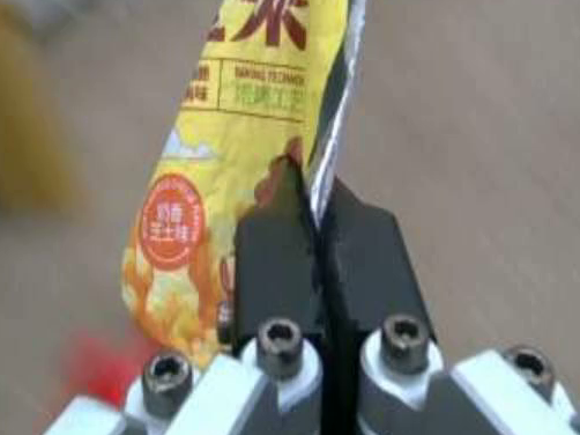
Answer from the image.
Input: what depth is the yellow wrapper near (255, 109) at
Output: I'd say 164 millimetres.
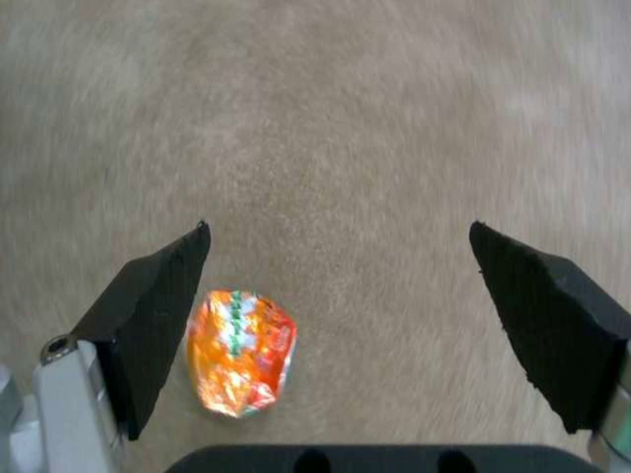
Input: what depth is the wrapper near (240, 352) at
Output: I'd say 261 millimetres.
